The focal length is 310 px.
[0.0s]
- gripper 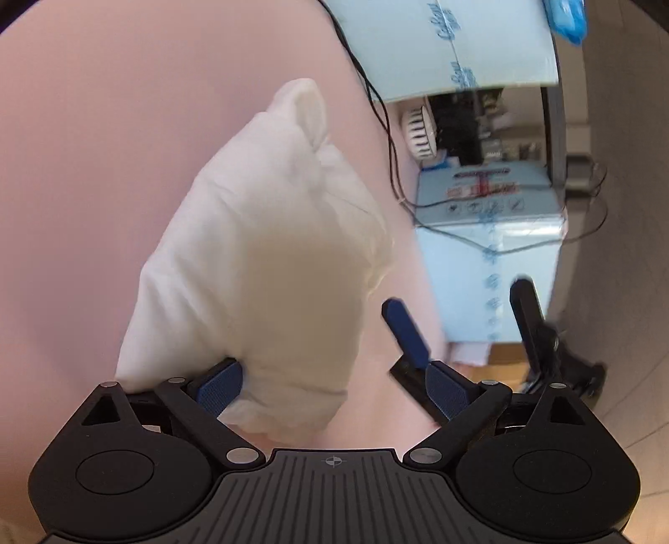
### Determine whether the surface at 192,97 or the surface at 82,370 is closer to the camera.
surface at 82,370

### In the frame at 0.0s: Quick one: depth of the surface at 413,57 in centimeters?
30.7

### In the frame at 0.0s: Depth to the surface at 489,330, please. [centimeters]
68.7

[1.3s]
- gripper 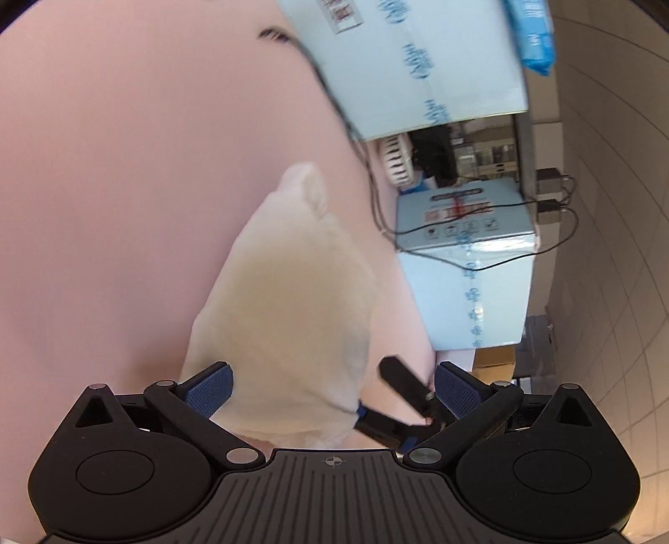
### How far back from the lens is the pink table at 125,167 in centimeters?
12.4

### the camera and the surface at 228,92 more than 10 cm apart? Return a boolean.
true

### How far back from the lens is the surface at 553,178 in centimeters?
47.8

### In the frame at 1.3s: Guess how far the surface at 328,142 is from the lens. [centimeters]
36.1

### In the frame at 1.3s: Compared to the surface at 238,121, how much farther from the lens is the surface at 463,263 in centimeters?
36.8

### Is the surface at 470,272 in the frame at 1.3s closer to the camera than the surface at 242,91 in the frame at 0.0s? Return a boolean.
false

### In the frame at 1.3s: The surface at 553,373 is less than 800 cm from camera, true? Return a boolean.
true

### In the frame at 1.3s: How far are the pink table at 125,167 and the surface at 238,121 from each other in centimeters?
11.2

